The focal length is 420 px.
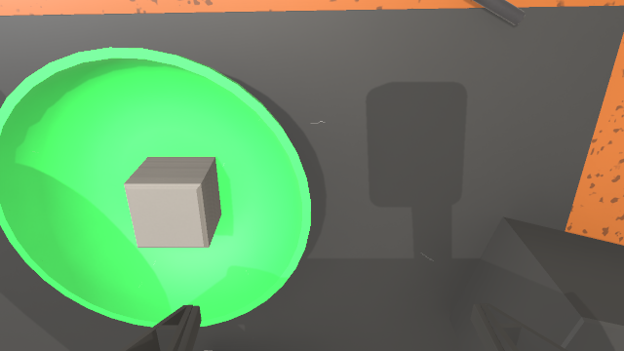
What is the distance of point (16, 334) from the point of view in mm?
213

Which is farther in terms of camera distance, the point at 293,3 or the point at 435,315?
the point at 435,315

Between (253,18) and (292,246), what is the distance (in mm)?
84

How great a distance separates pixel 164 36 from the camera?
149mm

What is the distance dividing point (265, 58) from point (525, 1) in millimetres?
93

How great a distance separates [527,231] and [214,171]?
0.429ft

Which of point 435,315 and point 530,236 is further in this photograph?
point 435,315

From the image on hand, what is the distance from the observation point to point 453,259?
192 mm

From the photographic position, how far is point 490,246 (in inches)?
7.28

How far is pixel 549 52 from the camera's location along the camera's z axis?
0.15 metres

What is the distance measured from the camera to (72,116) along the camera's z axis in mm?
151

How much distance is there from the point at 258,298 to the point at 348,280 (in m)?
0.05

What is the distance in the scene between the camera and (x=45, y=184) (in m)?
0.16

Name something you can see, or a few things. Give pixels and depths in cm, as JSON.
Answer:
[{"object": "bowl", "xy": [101, 141], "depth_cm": 16.2}, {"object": "cube", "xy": [175, 202], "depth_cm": 14.4}]

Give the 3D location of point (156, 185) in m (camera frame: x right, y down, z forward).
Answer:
(-0.053, 0.003, 0.142)

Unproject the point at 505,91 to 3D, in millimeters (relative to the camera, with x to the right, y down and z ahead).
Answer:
(73, -32, 158)

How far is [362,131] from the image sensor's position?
165 millimetres
